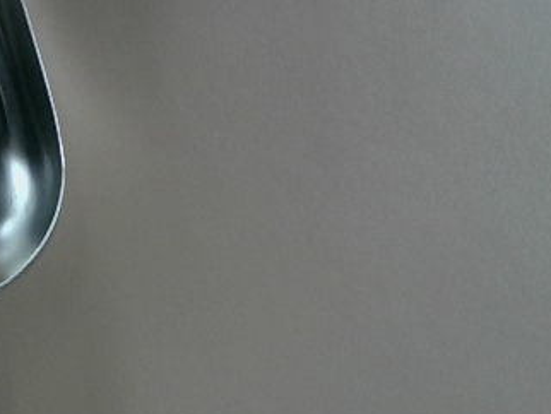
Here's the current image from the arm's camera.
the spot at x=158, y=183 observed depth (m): 0.328
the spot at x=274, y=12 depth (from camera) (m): 0.326
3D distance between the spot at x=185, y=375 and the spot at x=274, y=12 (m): 0.156
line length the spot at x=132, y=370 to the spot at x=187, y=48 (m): 0.137
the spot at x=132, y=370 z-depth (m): 0.334
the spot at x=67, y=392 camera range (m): 0.332
